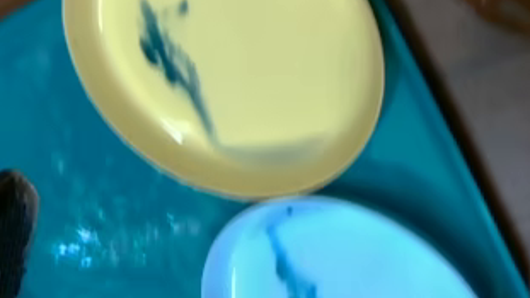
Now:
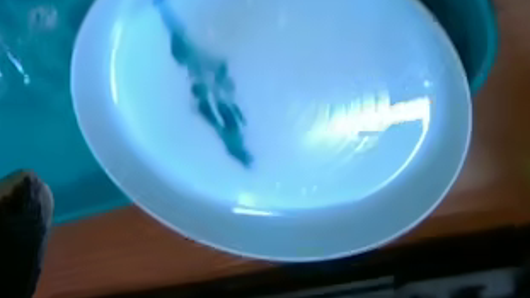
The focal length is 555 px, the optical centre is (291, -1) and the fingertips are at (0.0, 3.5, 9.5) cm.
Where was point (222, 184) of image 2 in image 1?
out of view
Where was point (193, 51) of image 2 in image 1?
[292, 273]
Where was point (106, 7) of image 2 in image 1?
[234, 229]
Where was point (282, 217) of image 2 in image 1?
out of view
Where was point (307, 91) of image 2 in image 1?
out of view
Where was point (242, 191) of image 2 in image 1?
out of view
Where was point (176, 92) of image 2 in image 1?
out of view
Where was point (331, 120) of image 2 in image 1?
out of view
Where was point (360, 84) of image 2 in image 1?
out of view
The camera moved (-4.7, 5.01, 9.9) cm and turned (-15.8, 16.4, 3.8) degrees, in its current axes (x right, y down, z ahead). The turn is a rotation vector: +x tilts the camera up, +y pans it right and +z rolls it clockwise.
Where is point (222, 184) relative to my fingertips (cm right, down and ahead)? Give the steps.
Match in image 1: out of view, so can't triangulate
Estimated depth ~ 30.4 cm
Right of the camera = (x - centre x) * depth / focal length = (222 - 291) * 30.4 / 555 = -3.8 cm
Down from the camera = (y - centre y) * depth / focal length = (184 - (-1)) * 30.4 / 555 = 10.1 cm
From the fingertips = (right, down, depth) - fingertips = (-3.8, 10.1, 30.4) - (0.0, 3.5, 9.5) = (-3.8, 6.6, 20.9) cm
Is that point where the fingertips would close? no
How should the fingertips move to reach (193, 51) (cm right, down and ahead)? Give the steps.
Match in image 1: (292, 273)
Lens distortion: small
Corrected for the turn = (292, 273) rotated by (15.8, -16.4, -3.8) degrees = (148, 112)
Parallax in y = 112 - 51 = 61 px
Pixels from centre = 112 - (-1) = 113 px
Depth = (focal length * move down - pixels from centre * move ahead) / parallax = (555 * 5.01 - 113 * 9.9) / 61 = (2780.55 - 1118.7) / 61 = 1661.85 / 61 = 27.2 cm
Right of the camera = (x - centre x) * depth / focal length = (193 - 291) * 27.2 / 555 = -4.8 cm
Down from the camera = (y - centre y) * depth / focal length = (51 - (-1)) * 27.2 / 555 = 2.5 cm
From the fingertips = (right, down, depth) - fingertips = (-4.8, 2.5, 27.2) - (0.0, 3.5, 9.5) = (-4.8, -1.0, 17.7) cm
Is that point where the fingertips would close? no
